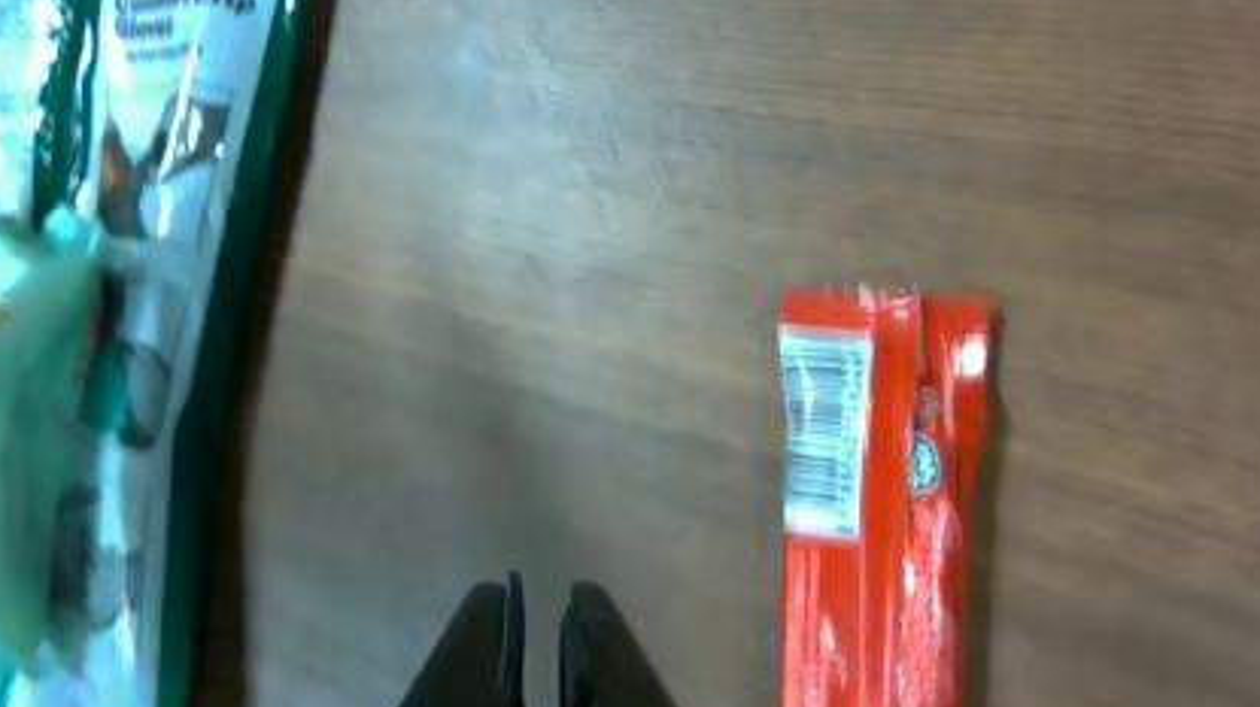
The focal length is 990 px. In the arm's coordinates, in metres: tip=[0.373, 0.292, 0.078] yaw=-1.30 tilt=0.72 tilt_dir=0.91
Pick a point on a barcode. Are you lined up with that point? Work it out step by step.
Barcode: at (824, 356)
Going straight down, the gripper lands at: (776, 523)
Offset right in the picture ≈ 0.011 m
Offset up in the picture ≈ 0.029 m
Picture right, in the arm's axes = (cos(yaw), sin(yaw)) = (cos(-1.30), sin(-1.30)) = (0.267, -0.964)
Picture up, in the arm's axes = (-sin(yaw), cos(yaw)) = (0.964, 0.267)
Move = offset right × picture right + offset up × picture up = 0.011 × (0.267, -0.964) + 0.029 × (0.964, 0.267) = (0.031, -0.003) m
New position = tip + move = (0.373, 0.292) + (0.031, -0.003) = (0.404, 0.289) m
Length of the move = √(0.031² + (-0.003)²) = 0.031 m
Lined up (within 0.02 m)? 0.031 ≥ 0.02, so no
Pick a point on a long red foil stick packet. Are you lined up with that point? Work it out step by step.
Long red foil stick packet: at (885, 347)
Going straight down, the gripper lands at: (776, 523)
Offset right in the picture ≈ 0.021 m
Offset up in the picture ≈ 0.031 m
Picture right, in the arm's axes = (cos(yaw), sin(yaw)) = (cos(-1.30), sin(-1.30)) = (0.267, -0.964)
Picture up, in the arm's axes = (-sin(yaw), cos(yaw)) = (0.964, 0.267)
Move = offset right × picture right + offset up × picture up = 0.021 × (0.267, -0.964) + 0.031 × (0.964, 0.267) = (0.035, -0.012) m
New position = tip + move = (0.373, 0.292) + (0.035, -0.012) = (0.408, 0.280) m
Length of the move = √(0.035² + (-0.012)²) = 0.037 m
Lined up (within 0.02 m)? 0.037 ≥ 0.02, so no
